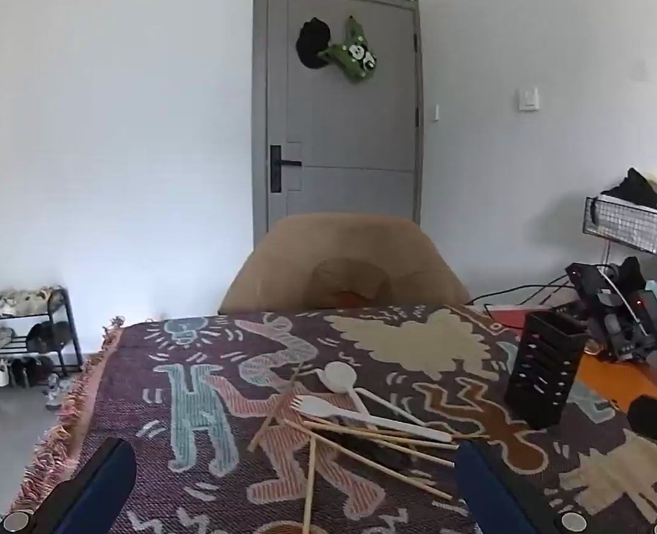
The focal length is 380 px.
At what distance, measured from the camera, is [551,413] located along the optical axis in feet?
1.227

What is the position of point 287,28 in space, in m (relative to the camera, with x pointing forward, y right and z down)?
(1.645, -0.170, -1.217)

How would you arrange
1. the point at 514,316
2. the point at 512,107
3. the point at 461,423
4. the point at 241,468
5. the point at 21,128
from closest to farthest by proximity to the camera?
the point at 241,468 < the point at 461,423 < the point at 514,316 < the point at 512,107 < the point at 21,128

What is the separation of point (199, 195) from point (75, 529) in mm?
1842

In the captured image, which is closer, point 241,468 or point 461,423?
point 241,468

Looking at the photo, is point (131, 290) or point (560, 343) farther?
point (131, 290)

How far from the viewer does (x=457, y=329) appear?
0.658m

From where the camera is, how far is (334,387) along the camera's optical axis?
0.446 metres

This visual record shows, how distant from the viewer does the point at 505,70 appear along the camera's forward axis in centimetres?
123.1

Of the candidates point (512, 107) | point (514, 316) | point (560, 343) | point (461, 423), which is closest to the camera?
point (560, 343)

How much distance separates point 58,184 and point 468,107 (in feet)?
6.477

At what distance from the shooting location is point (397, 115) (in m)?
1.904

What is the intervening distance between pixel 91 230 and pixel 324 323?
156.2cm

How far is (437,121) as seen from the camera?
1.792 m

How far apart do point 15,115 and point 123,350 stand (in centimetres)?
182.0

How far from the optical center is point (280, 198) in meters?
1.860

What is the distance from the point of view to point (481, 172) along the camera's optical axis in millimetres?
1483

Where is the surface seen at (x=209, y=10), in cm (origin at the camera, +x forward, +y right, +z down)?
(153.1, -54.0, -132.4)

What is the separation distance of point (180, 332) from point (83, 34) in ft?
5.984

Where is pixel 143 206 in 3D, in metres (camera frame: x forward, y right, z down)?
(1.700, -0.891, -0.326)

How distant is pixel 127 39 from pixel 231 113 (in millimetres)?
700

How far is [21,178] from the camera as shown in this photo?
4.811 ft

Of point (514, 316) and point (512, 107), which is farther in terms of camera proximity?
point (512, 107)
